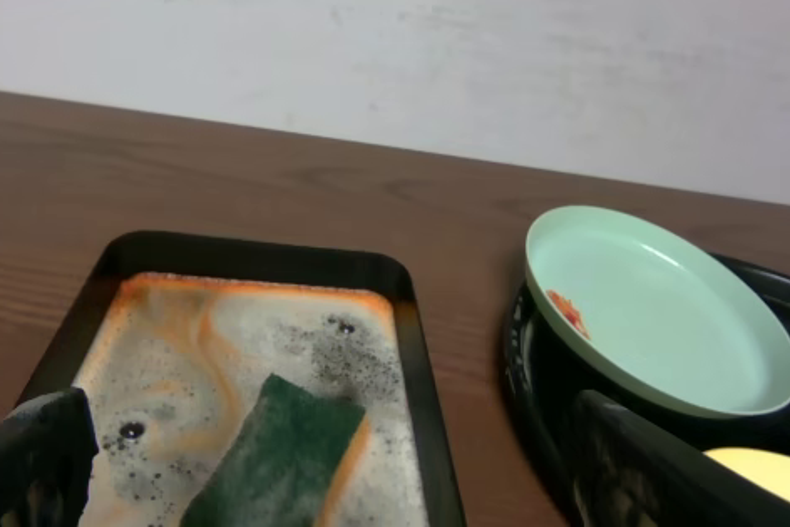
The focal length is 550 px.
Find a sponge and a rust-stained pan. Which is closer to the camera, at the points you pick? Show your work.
Sponge: pixel (266, 487), depth ≈ 22.2 cm
Rust-stained pan: pixel (208, 312), depth ≈ 33.0 cm
Depths: 22.2 < 33.0
Closer: sponge
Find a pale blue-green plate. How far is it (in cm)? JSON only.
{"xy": [668, 325], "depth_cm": 37.3}
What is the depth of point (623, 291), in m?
0.393
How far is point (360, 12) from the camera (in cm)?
53.6
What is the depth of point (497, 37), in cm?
54.2
